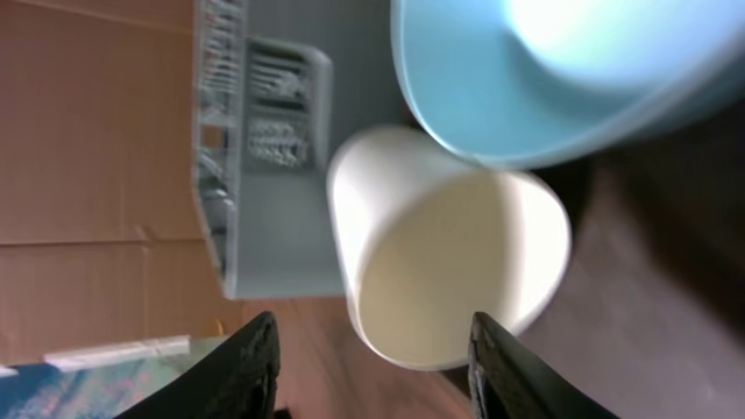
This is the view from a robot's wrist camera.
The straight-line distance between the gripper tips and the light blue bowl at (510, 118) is 83 millimeters.
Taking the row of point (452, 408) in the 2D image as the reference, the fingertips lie above it.
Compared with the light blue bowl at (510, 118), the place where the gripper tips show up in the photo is lower.
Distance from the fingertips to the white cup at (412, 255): 31 millimeters.
